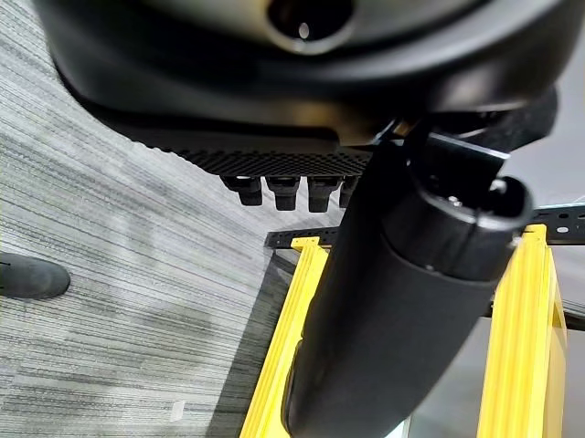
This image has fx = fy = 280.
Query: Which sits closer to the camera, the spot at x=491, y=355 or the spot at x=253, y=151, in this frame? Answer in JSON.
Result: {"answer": "spot at x=253, y=151"}
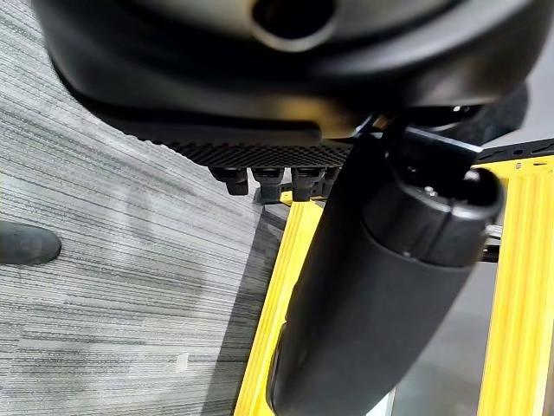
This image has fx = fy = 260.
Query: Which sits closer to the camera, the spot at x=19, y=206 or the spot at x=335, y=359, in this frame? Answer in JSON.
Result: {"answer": "spot at x=335, y=359"}
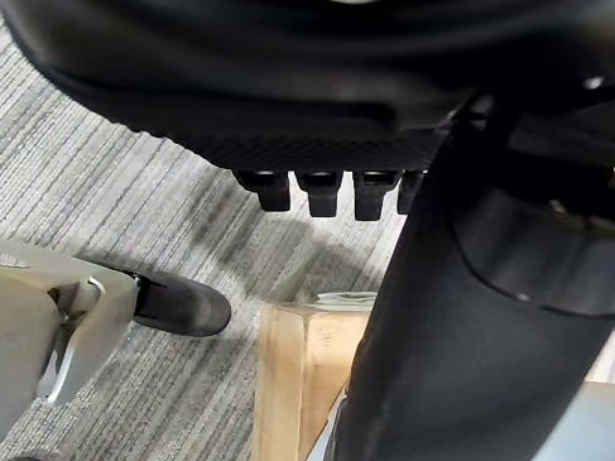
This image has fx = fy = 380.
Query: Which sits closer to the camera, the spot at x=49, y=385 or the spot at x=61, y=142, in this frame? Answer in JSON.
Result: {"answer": "spot at x=49, y=385"}
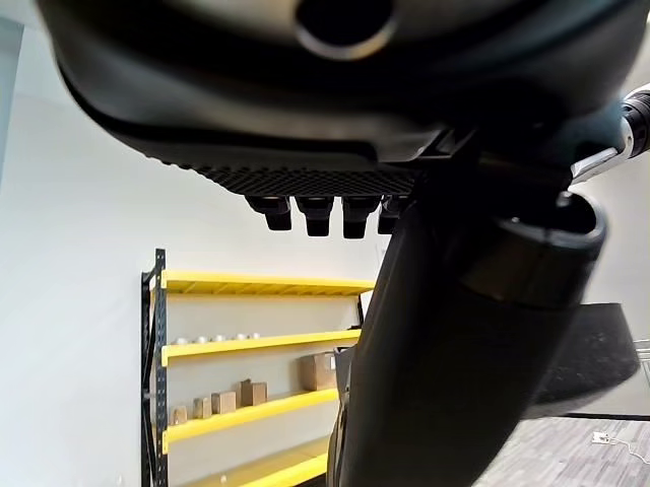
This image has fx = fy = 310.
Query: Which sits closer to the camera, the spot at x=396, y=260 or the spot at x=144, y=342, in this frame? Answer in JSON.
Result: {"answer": "spot at x=396, y=260"}
